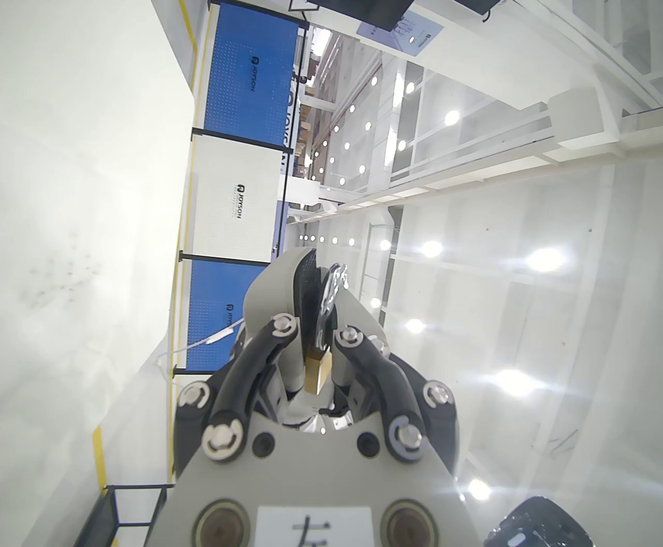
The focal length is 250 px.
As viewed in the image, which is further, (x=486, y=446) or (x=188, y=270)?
(x=486, y=446)

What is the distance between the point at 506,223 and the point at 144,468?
23.073 ft

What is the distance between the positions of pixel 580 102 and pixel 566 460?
543.7 cm

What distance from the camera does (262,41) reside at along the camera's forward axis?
2.620m

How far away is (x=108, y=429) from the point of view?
1.686 m

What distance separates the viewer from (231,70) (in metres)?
2.643

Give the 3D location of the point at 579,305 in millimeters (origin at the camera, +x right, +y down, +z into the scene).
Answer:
(4202, 510, 3757)

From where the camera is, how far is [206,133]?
2777 mm

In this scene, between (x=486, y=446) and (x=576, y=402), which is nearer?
(x=576, y=402)

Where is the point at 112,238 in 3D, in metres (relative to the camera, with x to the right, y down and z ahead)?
(-0.276, -0.047, 0.314)

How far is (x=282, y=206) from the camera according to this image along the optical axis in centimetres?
306.5

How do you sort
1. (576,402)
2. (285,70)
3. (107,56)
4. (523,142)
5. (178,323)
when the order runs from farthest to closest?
(523,142)
(576,402)
(178,323)
(285,70)
(107,56)

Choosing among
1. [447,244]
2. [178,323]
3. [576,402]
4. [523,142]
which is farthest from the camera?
[447,244]

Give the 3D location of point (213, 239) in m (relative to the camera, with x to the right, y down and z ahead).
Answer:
(-1.339, -0.434, 3.044)

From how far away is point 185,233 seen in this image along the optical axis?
2.997 metres

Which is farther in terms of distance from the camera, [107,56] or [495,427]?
[495,427]

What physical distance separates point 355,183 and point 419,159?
11.170 feet

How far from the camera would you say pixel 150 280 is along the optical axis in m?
0.480

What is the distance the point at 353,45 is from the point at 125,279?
12401mm

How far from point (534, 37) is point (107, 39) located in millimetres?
3752

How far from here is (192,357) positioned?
3.303 meters

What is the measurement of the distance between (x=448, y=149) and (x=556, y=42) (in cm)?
411.4

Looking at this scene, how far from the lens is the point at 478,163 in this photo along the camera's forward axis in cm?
477.4
